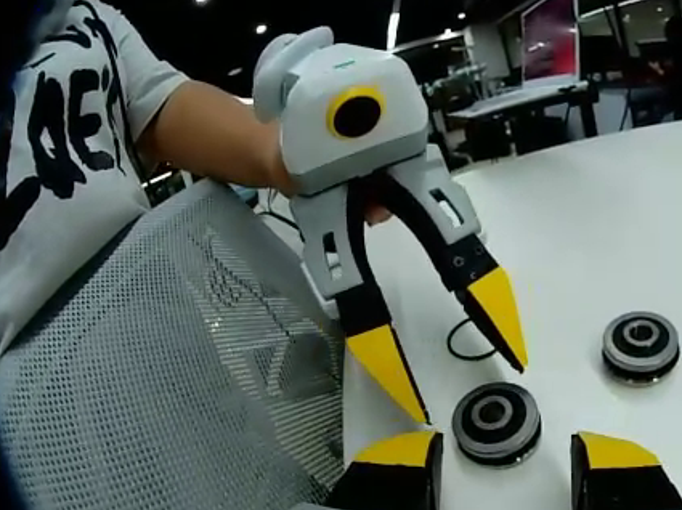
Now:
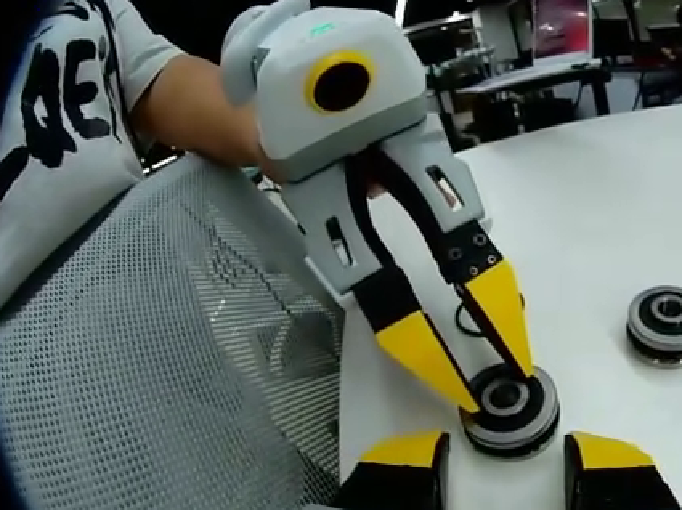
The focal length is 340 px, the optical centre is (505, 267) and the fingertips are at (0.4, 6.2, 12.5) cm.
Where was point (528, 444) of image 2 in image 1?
[513, 454]
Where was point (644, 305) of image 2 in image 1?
[617, 330]
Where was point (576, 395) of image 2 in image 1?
[557, 411]
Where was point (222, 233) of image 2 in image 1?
[223, 258]
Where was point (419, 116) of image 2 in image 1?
[421, 147]
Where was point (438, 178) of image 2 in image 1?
[441, 200]
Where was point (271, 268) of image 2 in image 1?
[271, 292]
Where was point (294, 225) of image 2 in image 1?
[292, 247]
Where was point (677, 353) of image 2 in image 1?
[649, 373]
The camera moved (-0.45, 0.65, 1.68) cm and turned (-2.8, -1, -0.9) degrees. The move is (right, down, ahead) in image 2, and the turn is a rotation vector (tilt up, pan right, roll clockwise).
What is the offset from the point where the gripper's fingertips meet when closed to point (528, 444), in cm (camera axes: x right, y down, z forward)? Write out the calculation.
Match in image 1: (513, 454)
Lens distortion: too large to triangulate
Depth by eye ≈ 11.7 cm
Right of the camera ≈ 0.9 cm
Down from the camera ≈ 6.8 cm
From the fingertips = (right, down, depth) - fingertips = (0.9, 6.8, 11.7) - (0.4, 6.2, 12.5) = (0.5, 0.6, -0.8) cm
Between the fingers? yes
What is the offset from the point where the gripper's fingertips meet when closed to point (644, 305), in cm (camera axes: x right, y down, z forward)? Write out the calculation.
Match in image 1: (617, 330)
Lens distortion: too large to triangulate
Depth by eye ≈ 15.7 cm
Right of the camera ≈ 6.9 cm
Down from the camera ≈ 1.9 cm
From the fingertips = (right, down, depth) - fingertips = (6.9, 1.9, 15.7) - (0.4, 6.2, 12.5) = (6.5, -4.3, 3.2) cm
Between the fingers? no
